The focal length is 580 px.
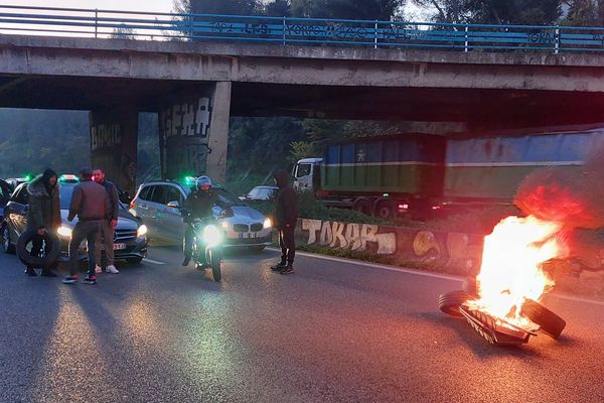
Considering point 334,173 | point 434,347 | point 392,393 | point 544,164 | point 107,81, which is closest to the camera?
point 392,393

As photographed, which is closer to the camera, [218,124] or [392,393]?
[392,393]

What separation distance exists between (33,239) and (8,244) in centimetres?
330

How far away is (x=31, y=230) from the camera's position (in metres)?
9.16

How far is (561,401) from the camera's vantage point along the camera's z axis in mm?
4035

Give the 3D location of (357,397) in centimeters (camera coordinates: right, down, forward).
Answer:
(40, 139, 411)

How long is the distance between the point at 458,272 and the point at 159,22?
571 inches

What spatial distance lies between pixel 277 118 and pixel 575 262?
142ft

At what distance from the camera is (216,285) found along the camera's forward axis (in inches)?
341

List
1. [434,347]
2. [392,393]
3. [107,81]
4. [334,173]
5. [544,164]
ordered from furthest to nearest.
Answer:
[334,173], [107,81], [544,164], [434,347], [392,393]

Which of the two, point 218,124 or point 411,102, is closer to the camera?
point 218,124

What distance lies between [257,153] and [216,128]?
30444 millimetres

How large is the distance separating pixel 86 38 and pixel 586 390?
1937cm

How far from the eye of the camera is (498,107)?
84.1 feet

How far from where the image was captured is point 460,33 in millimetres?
21484

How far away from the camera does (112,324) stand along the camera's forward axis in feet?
20.3

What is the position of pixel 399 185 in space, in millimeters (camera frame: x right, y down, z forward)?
(3726, -599, 22297)

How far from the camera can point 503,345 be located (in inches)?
212

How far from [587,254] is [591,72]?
14.6 metres

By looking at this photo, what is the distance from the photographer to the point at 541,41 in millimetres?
21734

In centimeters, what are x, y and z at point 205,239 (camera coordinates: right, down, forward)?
(-156, 61, 945)

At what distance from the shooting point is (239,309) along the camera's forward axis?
697 centimetres

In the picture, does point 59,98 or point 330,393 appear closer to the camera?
point 330,393
